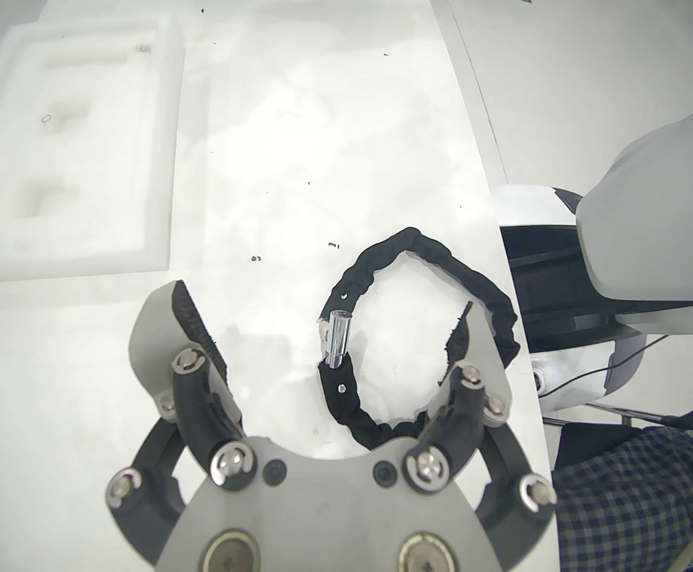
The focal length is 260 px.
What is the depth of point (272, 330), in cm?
24.6
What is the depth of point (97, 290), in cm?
23.0
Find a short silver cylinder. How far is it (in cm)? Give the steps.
Location: (340, 318)
Endpoints: (333, 368), (341, 310)
Size in the image = √((341 - 333)² + (368 - 310)²) = 59 px
Real size ≈ 5.0 cm
Depth = focal length · real size / size in the image = 260 · 5.0 / 59 = 22.0 cm
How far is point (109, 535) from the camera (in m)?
0.19
